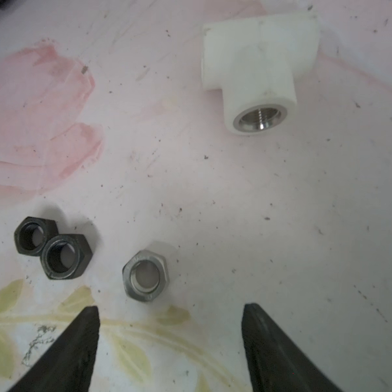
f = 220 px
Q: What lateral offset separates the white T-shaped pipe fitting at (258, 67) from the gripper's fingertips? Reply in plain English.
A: 0.049 m to the right, approximately.
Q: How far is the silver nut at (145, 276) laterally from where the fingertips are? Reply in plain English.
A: 0.014 m to the left, more or less.
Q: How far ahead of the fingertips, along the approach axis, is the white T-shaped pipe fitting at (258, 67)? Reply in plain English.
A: The white T-shaped pipe fitting at (258, 67) is 0.075 m ahead.
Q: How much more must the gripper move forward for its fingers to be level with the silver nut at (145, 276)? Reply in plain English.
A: 0.034 m in the pointing direction.
